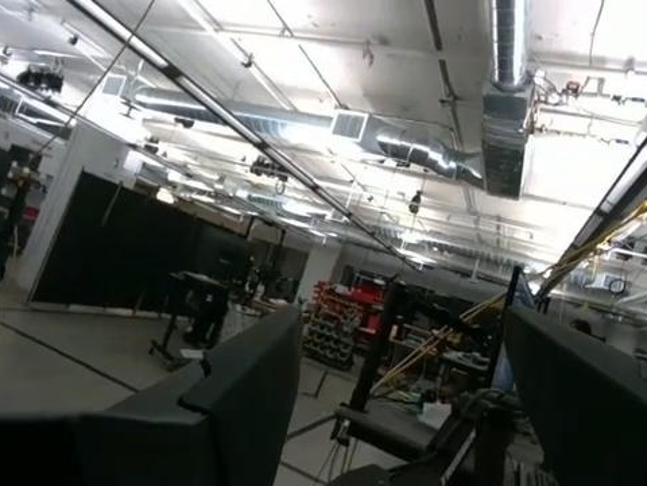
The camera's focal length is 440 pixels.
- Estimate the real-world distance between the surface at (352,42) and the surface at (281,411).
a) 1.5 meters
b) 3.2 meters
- b
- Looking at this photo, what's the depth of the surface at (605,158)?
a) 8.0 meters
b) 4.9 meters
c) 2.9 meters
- c
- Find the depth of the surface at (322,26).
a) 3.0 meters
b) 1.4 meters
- a
